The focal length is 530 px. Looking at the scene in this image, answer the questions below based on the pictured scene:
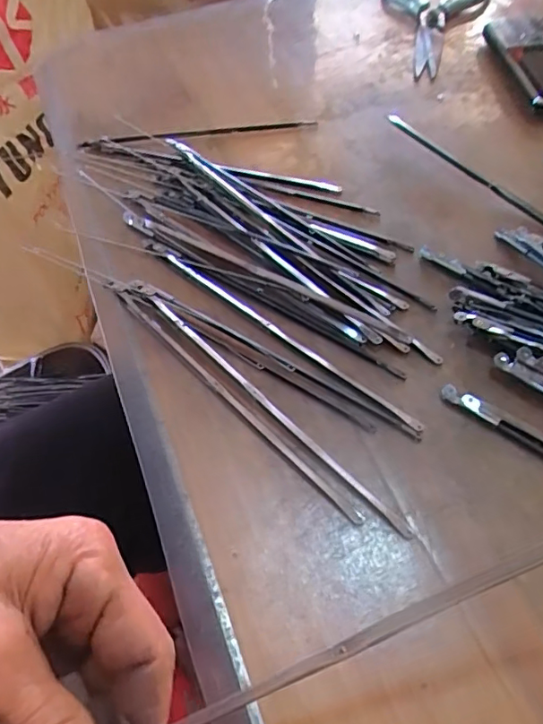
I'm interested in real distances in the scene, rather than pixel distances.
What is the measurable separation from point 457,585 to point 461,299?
13.7cm

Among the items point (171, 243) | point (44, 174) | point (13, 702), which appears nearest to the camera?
point (13, 702)

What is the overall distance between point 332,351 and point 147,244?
0.13 m

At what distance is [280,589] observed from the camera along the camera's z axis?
20.9cm

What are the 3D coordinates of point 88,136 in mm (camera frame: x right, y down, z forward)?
(-130, -159, 376)

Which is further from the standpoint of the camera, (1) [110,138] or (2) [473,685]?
(1) [110,138]

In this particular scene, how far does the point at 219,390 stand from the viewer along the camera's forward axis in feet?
0.84

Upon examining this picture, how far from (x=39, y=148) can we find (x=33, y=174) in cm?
3.7

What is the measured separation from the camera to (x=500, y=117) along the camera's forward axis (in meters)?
0.37

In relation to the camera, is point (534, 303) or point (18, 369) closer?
point (534, 303)

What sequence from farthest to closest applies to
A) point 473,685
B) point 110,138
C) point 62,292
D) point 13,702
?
point 62,292, point 110,138, point 473,685, point 13,702

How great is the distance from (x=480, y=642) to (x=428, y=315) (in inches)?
5.99

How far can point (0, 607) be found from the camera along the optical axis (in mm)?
155

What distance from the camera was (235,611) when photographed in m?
0.20

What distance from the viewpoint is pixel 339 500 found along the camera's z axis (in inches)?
8.86

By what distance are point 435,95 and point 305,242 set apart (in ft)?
0.62

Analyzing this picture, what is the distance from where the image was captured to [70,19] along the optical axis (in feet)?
2.57

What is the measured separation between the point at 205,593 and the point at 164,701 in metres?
0.04

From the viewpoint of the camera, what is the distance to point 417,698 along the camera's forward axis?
18.5 centimetres

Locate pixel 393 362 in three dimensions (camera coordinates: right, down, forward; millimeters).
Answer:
(60, 0, 261)

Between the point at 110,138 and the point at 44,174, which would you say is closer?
the point at 110,138

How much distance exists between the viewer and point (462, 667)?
7.42 inches

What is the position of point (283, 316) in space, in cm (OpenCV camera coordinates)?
(0.6, -2.4, 28.0)
